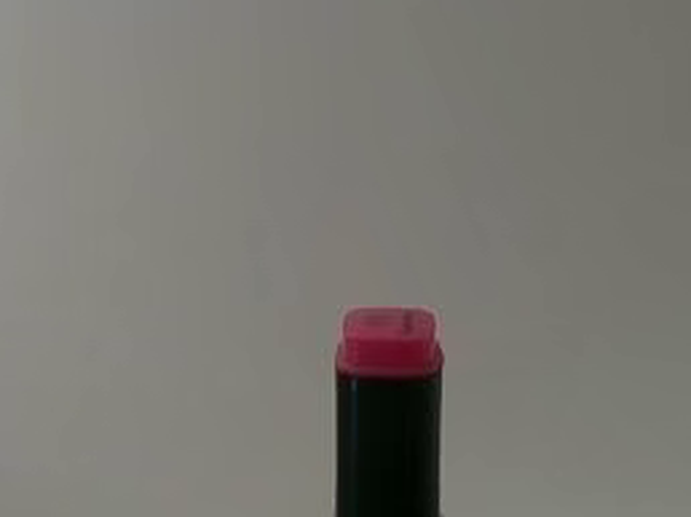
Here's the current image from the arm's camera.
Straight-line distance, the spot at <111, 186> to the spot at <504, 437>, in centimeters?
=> 21.2 cm
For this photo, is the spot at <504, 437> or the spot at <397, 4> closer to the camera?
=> the spot at <397, 4>
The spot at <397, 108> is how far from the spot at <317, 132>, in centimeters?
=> 3.7 cm
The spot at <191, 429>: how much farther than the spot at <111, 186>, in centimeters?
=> 8.1 cm
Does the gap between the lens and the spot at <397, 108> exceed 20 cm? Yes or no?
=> yes
